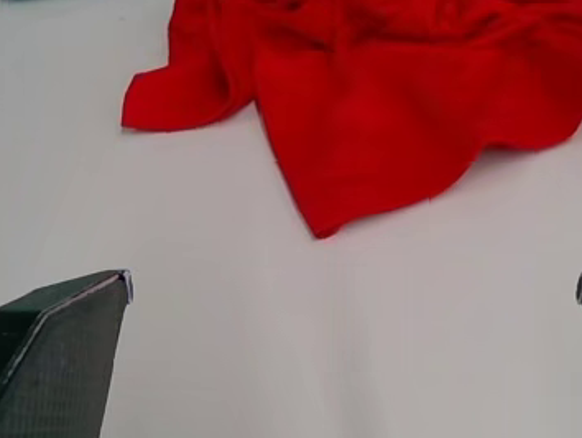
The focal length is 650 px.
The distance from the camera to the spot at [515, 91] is 0.343 m.
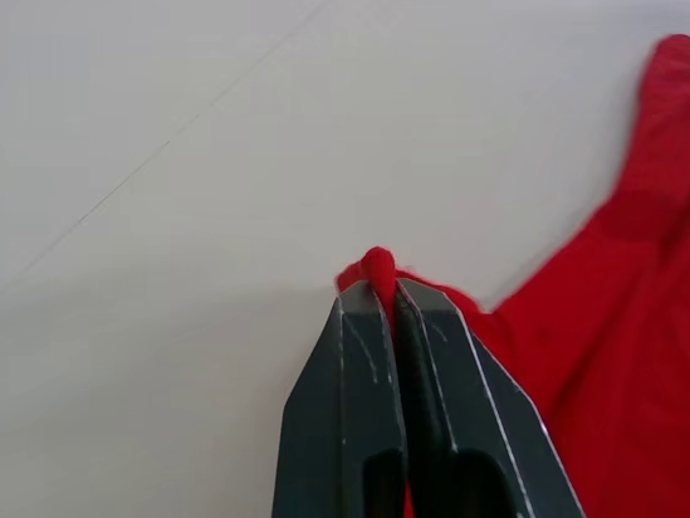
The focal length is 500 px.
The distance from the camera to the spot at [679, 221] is 0.199 m.
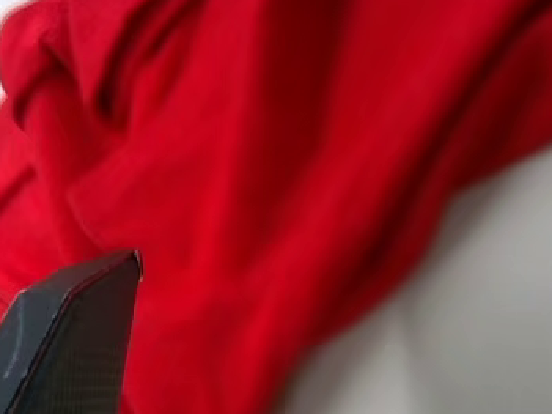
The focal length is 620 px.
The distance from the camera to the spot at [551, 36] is 0.099 m.
